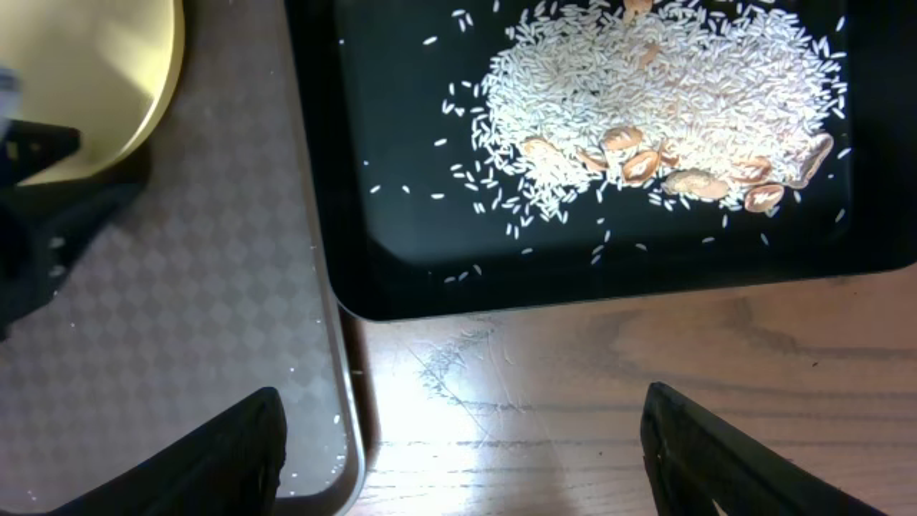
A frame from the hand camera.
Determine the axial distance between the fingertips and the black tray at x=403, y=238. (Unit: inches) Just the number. 6.5
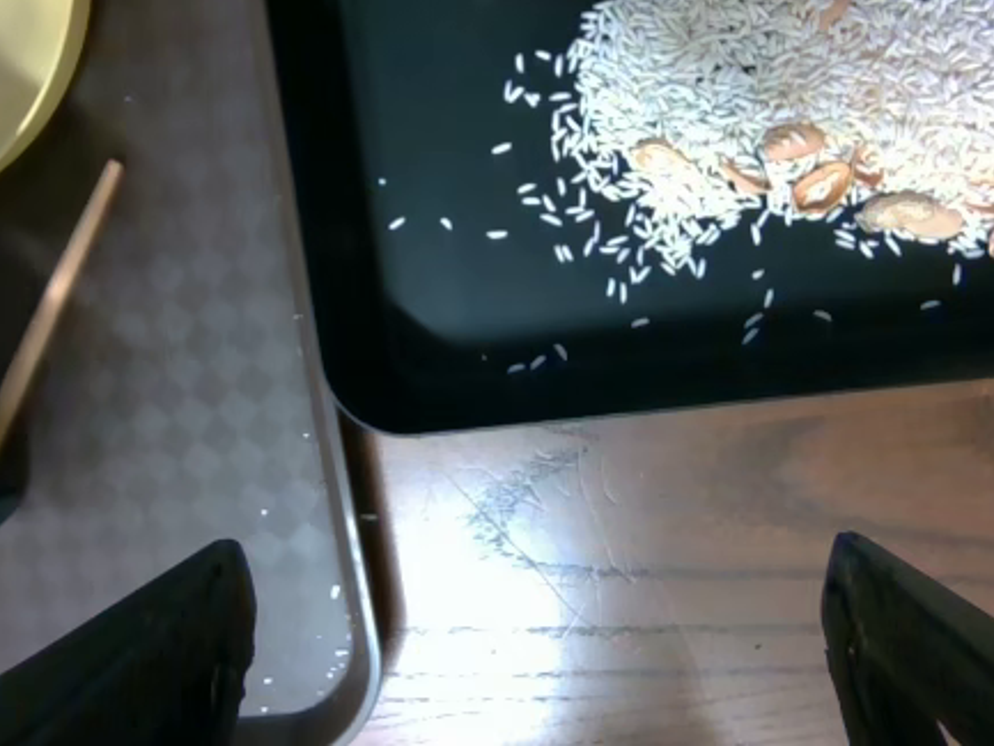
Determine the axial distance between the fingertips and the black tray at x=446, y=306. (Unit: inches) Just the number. 6.5
